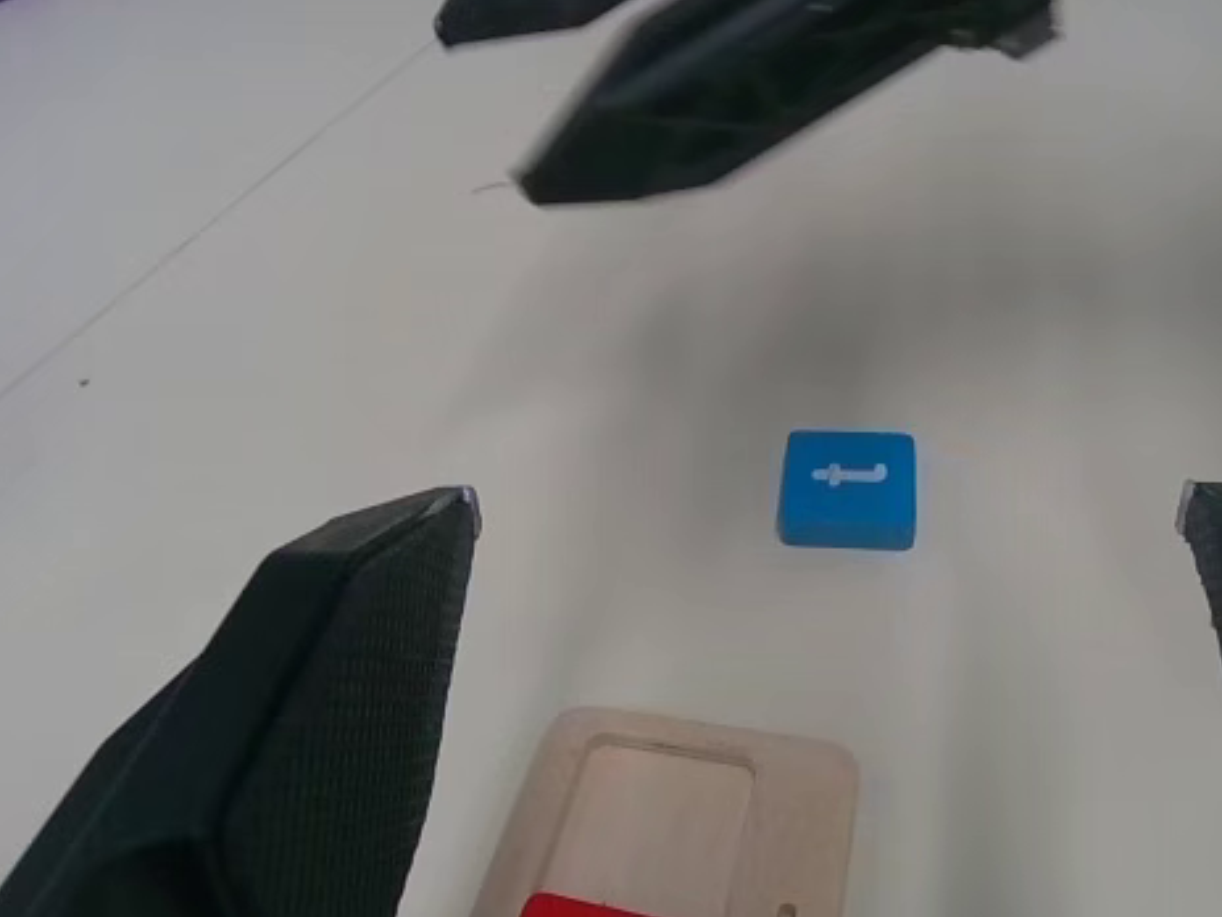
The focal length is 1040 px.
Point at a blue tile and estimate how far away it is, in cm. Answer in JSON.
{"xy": [849, 480], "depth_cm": 26.6}
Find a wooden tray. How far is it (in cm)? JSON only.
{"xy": [709, 828], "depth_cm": 20.3}
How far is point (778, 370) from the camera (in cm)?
31.5
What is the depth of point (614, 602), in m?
0.248
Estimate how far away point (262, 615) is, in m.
0.072
